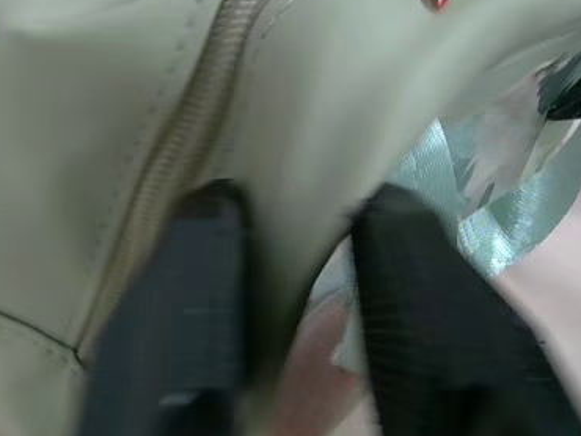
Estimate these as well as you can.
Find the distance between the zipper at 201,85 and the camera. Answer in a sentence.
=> Along the camera's viewing axis, the zipper at 201,85 is 0.097 m out.
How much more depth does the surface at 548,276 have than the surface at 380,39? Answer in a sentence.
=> Compared with the surface at 380,39, the surface at 548,276 is farther from the lens by 0.246 m.
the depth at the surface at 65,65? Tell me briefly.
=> The surface at 65,65 is at a depth of 0.102 m.
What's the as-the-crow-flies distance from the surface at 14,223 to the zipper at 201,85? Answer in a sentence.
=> As the crow flies, the surface at 14,223 to the zipper at 201,85 is 0.047 m.
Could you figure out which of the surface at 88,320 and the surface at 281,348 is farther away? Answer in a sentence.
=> Looking at the surface at 88,320 and the surface at 281,348, the one further back is the surface at 88,320.
